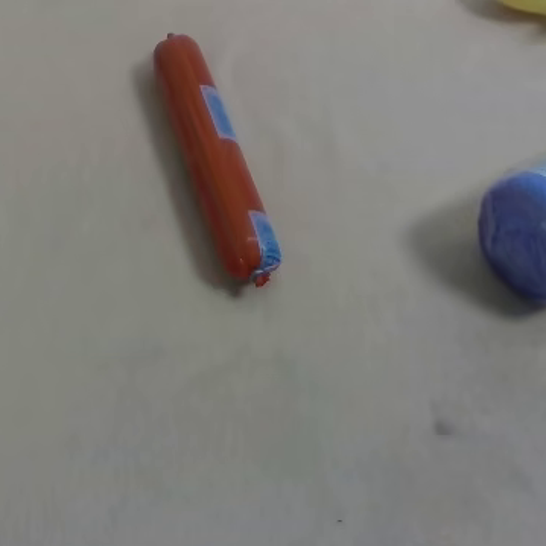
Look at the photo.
Q: Grasp planning: width of the stick?
A: 2.8 cm.
Q: Checking: how far is the stick from my camera right now?
A: 45.6 cm.
